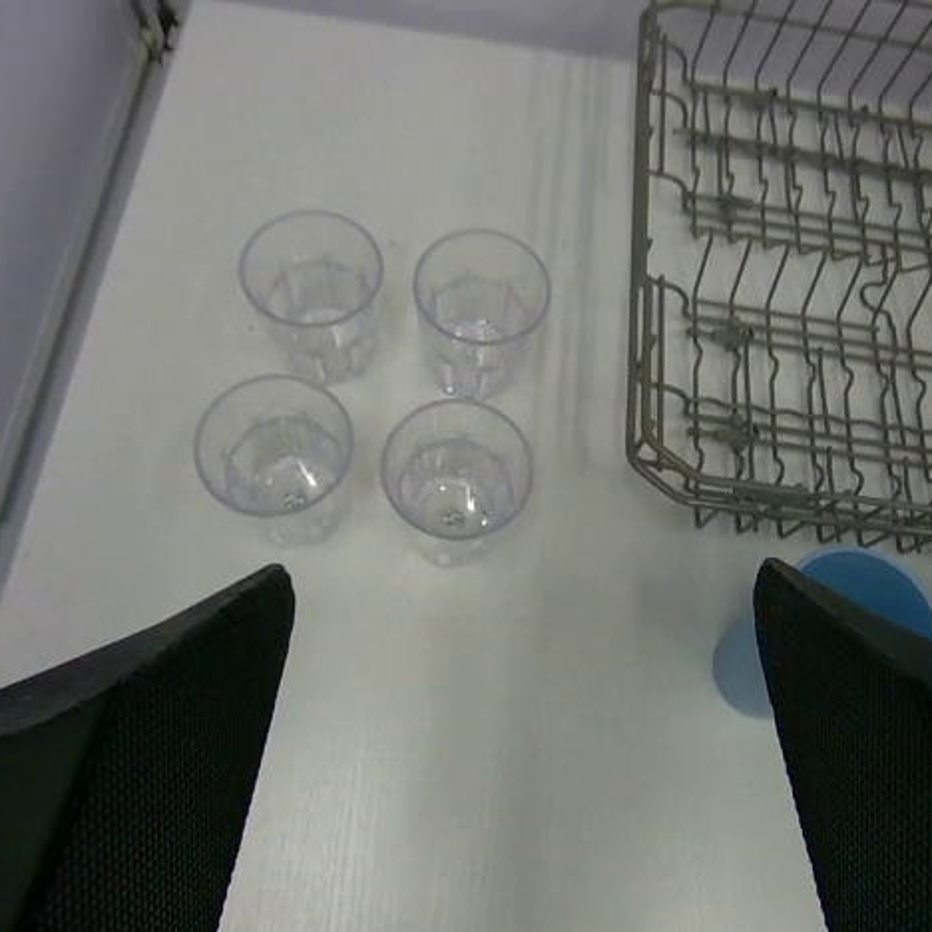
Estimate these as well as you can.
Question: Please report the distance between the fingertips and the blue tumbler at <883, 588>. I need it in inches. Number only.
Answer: 12.7

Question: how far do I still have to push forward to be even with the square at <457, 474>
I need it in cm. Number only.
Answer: 25.1

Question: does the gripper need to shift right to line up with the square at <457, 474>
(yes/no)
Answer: No.

